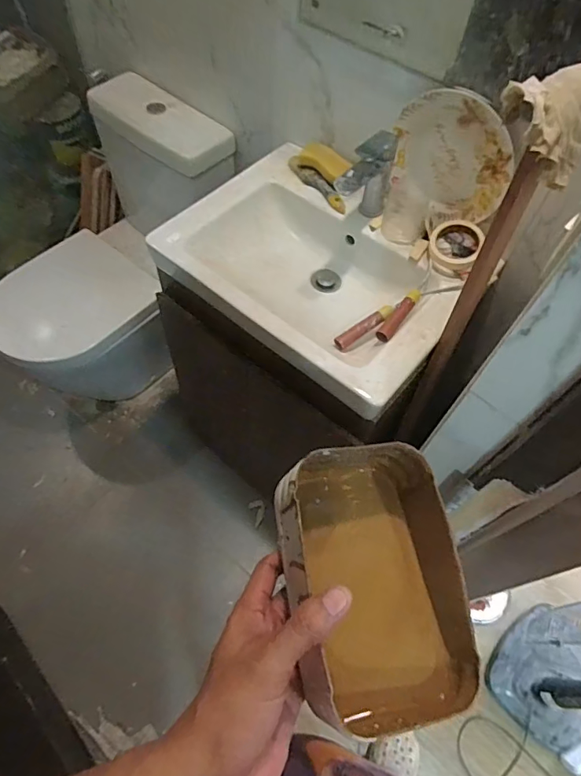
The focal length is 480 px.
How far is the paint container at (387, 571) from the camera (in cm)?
35.3
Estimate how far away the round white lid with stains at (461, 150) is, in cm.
86.0
